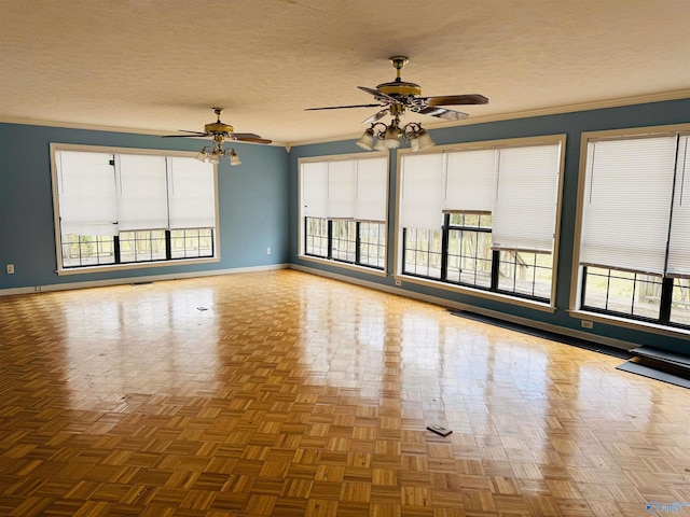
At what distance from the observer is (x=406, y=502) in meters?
2.35

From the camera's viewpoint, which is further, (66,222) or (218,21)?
(66,222)

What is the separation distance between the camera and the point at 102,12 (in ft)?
8.13

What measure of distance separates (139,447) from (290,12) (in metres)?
2.67

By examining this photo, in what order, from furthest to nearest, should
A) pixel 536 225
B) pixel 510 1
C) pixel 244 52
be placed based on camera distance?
1. pixel 536 225
2. pixel 244 52
3. pixel 510 1

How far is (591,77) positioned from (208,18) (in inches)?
117

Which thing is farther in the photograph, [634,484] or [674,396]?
[674,396]

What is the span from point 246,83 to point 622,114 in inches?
141

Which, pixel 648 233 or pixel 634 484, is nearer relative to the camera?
pixel 634 484

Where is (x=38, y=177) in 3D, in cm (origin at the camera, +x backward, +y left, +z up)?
(-674, 447, 119)

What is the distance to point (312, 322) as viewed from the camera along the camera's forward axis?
18.0 ft

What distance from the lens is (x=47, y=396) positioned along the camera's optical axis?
348 centimetres

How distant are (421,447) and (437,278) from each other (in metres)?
3.86

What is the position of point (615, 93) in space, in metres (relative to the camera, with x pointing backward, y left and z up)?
(-4.25, -2.48, 1.52)

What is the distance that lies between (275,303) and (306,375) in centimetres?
257

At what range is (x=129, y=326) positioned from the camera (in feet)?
17.3

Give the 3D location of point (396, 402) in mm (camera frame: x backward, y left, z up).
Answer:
(-3447, -382, -1074)

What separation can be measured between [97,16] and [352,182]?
534cm

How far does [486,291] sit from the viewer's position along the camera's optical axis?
230 inches

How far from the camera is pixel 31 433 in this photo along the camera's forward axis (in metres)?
2.96

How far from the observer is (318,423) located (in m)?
3.13

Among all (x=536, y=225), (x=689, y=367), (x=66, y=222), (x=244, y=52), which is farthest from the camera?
(x=66, y=222)

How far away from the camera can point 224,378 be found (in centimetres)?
385
